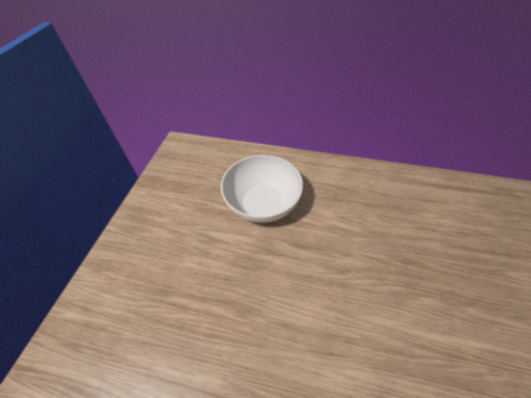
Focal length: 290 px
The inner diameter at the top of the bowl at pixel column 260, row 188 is 160 mm.
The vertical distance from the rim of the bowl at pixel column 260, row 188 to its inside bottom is 58 mm.
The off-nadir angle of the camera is 38 degrees.
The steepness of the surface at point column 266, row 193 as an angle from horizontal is 0 degrees.
